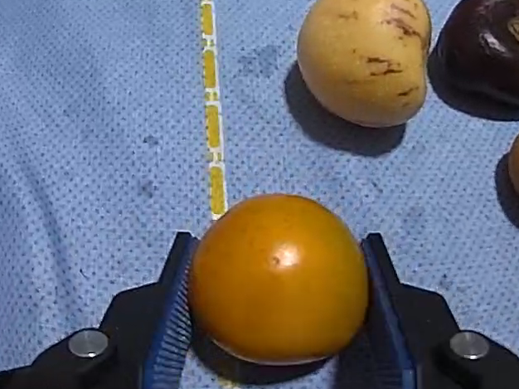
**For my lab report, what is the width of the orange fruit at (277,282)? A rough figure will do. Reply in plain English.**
Maybe 4 cm.

